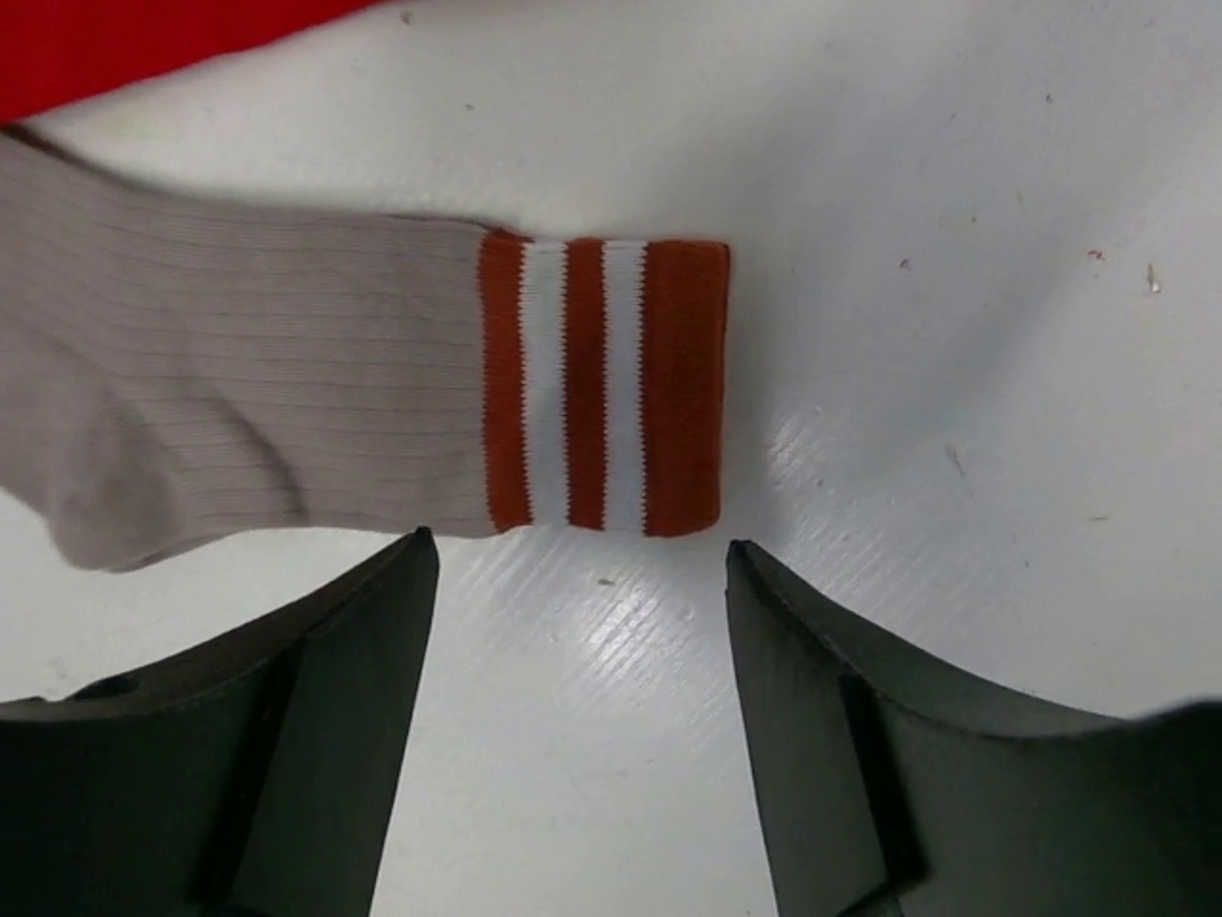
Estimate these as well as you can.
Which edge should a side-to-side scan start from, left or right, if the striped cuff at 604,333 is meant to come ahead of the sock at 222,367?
right

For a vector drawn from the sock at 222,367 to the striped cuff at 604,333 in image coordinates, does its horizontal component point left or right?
right

